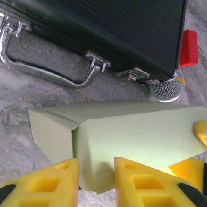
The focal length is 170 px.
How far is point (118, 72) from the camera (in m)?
0.222
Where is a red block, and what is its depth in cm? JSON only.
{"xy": [188, 48], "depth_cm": 29.9}
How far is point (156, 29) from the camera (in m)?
0.194
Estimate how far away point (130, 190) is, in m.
0.059
